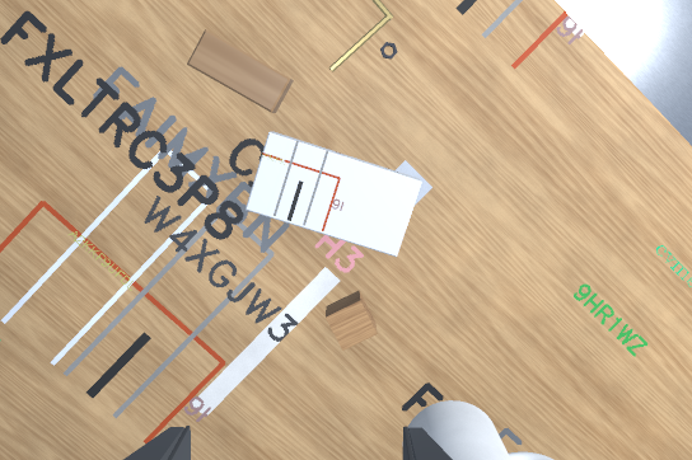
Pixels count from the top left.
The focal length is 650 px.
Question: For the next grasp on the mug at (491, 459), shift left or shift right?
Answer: I'd say right.

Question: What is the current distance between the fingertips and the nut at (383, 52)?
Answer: That's about 0.322 m.

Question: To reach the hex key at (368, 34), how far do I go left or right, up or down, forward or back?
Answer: 0.022 m to the right, 0.121 m up and 0.302 m forward in the hand's frame.

